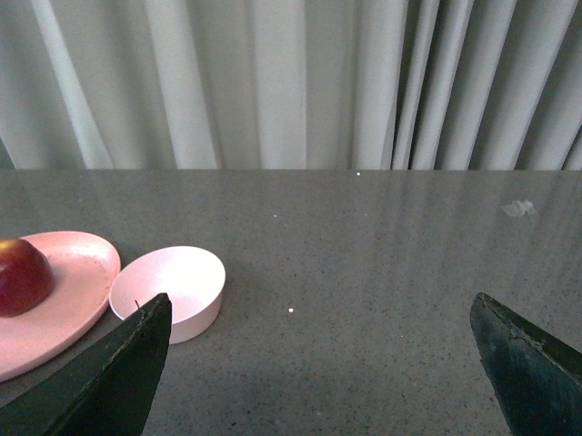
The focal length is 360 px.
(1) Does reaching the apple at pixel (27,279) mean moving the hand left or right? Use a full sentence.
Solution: The side of the gripper that the apple at pixel (27,279) is on is the left.
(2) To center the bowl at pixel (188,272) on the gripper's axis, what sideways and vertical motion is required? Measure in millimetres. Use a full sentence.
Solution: The alignment correction needed for the bowl at pixel (188,272) in the gripper's own frame is 133 millimetres to the left and 202 millimetres down.
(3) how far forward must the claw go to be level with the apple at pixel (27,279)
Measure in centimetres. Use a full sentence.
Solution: Along where the gripper points, the separation between its tips and the apple at pixel (27,279) is 22.8 centimetres.
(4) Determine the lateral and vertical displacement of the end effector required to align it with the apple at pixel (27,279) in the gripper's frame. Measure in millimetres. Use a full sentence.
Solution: To center the apple at pixel (27,279) on the tool axis, the gripper moves 294 millimetres to the left and 178 millimetres down.
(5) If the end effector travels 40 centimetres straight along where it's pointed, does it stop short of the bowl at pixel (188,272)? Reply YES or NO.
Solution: NO
